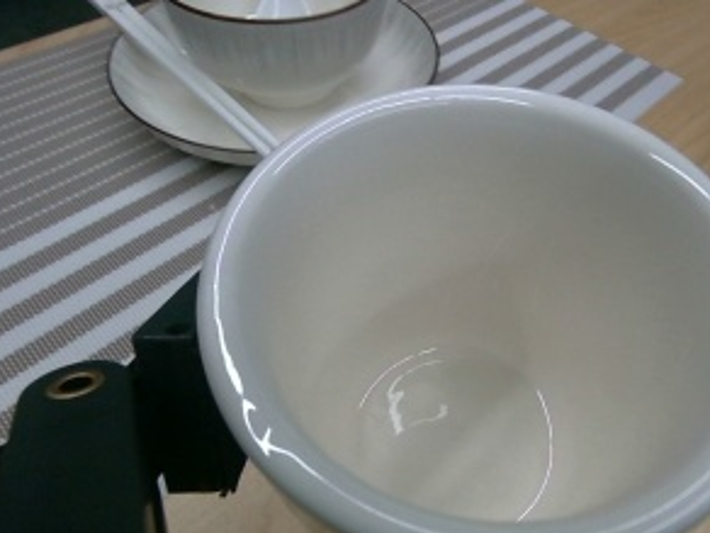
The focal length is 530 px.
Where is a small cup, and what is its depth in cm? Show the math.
Location: (278, 49)
Endpoints: (188, 53), (365, 53)
Span in pixels = 365 - 188 = 177 px
True span ≈ 8.8 cm
Depth = focal length · true span / span in pixels = 530 · 8.8 / 177 = 26.4 cm
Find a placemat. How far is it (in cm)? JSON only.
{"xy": [64, 208], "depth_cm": 26.2}
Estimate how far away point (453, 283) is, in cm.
12.1
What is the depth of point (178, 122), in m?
0.284
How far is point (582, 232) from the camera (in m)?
0.103
